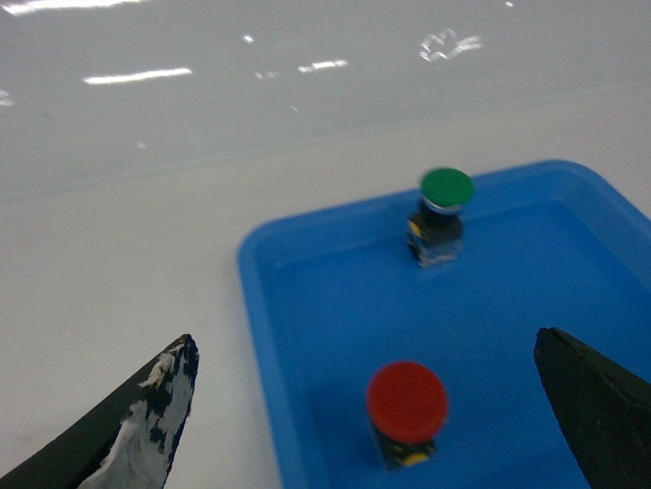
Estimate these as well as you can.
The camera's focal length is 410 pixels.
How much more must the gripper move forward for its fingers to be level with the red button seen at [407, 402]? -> Roughly 5.6cm.
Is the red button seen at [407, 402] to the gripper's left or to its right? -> Right.
